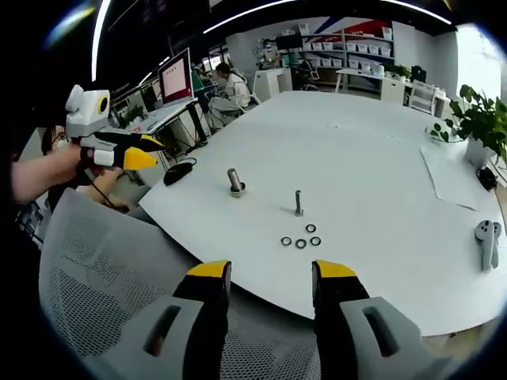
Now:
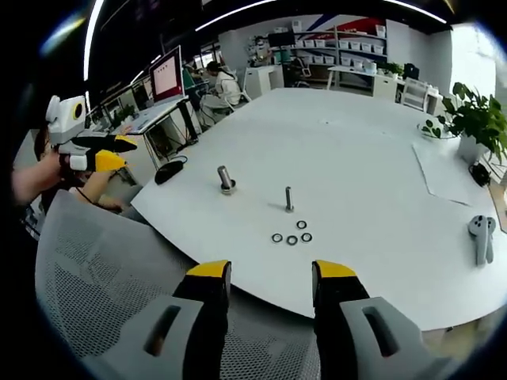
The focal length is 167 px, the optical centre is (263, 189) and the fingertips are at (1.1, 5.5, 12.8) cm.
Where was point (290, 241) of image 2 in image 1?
[299, 244]
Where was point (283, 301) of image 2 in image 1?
[284, 301]
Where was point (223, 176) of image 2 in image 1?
[233, 178]
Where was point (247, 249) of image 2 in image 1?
[255, 253]
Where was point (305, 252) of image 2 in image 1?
[313, 255]
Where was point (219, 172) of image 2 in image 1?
[228, 175]
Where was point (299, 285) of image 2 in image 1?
[301, 286]
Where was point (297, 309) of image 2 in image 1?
[298, 310]
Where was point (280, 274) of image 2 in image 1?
[287, 277]
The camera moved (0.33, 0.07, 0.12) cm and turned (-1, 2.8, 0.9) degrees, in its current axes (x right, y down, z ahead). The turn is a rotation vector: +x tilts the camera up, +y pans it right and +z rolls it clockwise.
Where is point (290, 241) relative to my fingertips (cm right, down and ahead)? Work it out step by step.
Match in image 1: (299, 244)
Lens distortion: small
Without the rotation = (299, 244) rotated by (1, -2.8, -0.9) degrees = (291, 240)
Parallax in x = 291 - 290 = 1 px, too small to triangulate
Depth by eye ≈ 27.3 cm
Right of the camera ≈ 4.7 cm
Down from the camera ≈ 9.0 cm
Offset = (right, down, depth) - fingertips = (4.7, 9.0, 27.3) - (1.1, 5.5, 12.8) = (3.6, 3.5, 14.5) cm
Would closing now pinch that exact spot? no
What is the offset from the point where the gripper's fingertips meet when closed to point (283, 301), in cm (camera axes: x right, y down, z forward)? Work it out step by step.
Match in image 1: (284, 301)
Lens distortion: too large to triangulate
Depth by eye ≈ 20.3 cm
Right of the camera ≈ 2.9 cm
Down from the camera ≈ 16.5 cm
Offset = (right, down, depth) - fingertips = (2.9, 16.5, 20.3) - (1.1, 5.5, 12.8) = (1.8, 11.0, 7.5) cm
Would closing now pinch that exact spot? no
